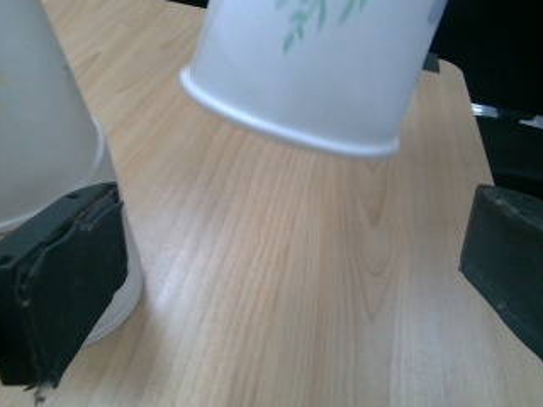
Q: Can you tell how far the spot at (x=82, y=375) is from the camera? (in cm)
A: 17.4 cm
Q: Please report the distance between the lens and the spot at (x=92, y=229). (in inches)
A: 3.0 in
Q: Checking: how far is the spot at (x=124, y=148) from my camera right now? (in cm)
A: 27.9 cm
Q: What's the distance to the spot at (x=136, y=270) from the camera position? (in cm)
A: 19.7 cm
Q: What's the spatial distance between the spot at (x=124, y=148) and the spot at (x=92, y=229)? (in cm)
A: 22.1 cm
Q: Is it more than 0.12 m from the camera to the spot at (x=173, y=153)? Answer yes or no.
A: Yes
